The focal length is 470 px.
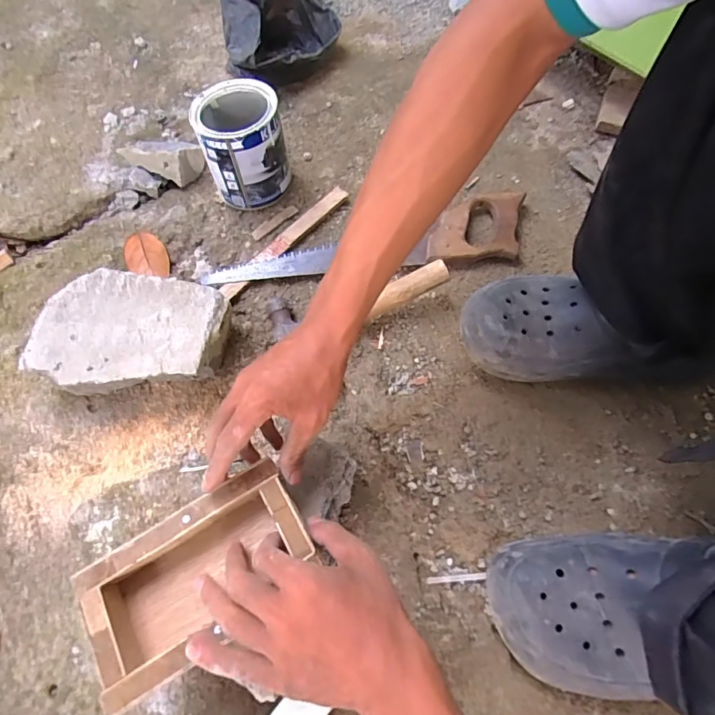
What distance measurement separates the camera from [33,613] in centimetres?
46.7

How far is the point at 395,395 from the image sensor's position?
0.56m

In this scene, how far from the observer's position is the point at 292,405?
1.180 ft

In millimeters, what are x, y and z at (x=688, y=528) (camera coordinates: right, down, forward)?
(319, 163, 511)

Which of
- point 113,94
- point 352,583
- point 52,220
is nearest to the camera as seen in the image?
point 352,583

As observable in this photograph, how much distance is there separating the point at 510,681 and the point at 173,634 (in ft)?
0.97

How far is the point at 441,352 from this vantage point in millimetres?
578

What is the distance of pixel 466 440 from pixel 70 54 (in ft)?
3.01

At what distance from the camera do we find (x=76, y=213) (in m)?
0.65

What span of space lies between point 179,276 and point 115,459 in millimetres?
243

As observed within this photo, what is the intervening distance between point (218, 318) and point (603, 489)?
0.44 m

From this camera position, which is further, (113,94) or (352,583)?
(113,94)

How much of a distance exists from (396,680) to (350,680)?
0.04 metres

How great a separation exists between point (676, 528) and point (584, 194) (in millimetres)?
417

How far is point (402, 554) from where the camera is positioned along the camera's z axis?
49.5 centimetres

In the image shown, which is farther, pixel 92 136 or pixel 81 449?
pixel 92 136

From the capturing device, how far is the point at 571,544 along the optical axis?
0.45 metres

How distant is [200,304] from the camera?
0.51 metres

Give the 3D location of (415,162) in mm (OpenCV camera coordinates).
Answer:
(39, -134, 314)

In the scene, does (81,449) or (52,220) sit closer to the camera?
(81,449)

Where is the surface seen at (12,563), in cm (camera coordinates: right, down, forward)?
(-35.3, 20.7, 47.9)

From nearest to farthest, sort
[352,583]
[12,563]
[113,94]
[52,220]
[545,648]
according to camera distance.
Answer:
[352,583], [545,648], [12,563], [52,220], [113,94]

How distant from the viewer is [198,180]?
2.218ft
